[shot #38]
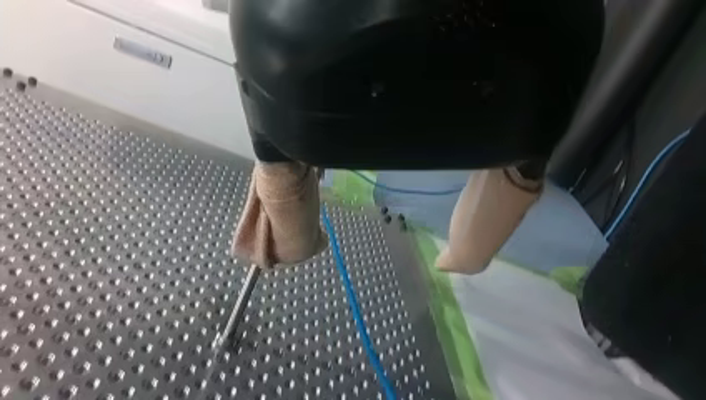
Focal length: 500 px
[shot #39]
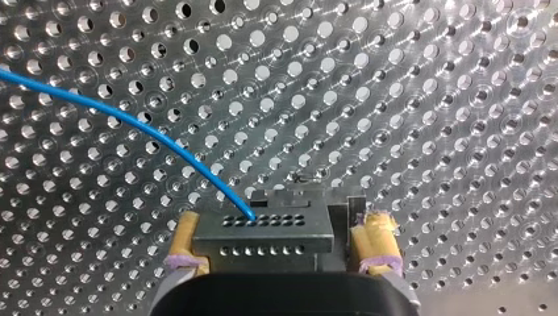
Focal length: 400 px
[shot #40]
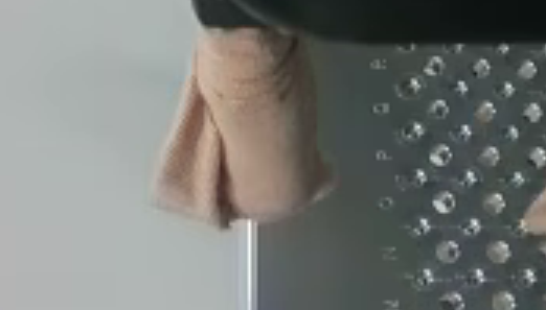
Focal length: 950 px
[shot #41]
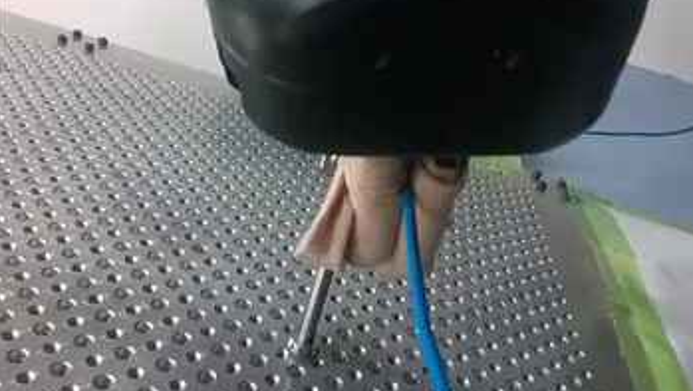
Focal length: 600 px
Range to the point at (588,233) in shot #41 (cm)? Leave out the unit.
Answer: 56.0
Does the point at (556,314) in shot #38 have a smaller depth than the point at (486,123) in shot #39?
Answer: Nope.
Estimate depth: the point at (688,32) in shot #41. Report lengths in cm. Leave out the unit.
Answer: 117.8
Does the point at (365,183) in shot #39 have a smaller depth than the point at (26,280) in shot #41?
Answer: Yep.
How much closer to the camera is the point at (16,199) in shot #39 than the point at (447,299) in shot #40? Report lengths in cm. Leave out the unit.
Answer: 6.6
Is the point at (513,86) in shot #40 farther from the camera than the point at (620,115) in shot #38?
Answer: Nope.
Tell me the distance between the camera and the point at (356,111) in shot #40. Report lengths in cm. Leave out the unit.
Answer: 37.5
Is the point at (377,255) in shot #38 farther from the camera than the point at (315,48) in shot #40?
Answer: Yep.
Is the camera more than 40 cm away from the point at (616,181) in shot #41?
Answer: Yep.
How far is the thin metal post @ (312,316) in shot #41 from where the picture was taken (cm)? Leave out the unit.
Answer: 30.8
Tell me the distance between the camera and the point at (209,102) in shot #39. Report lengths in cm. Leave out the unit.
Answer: 25.1
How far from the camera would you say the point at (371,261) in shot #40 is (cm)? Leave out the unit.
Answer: 35.3
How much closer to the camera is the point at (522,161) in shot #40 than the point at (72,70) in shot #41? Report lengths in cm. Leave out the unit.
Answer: 21.5
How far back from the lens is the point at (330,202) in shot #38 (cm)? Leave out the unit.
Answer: 70.6
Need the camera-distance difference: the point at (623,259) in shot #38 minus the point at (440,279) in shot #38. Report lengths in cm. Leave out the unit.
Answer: 10.8
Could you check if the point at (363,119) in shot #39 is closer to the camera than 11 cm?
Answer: Nope.
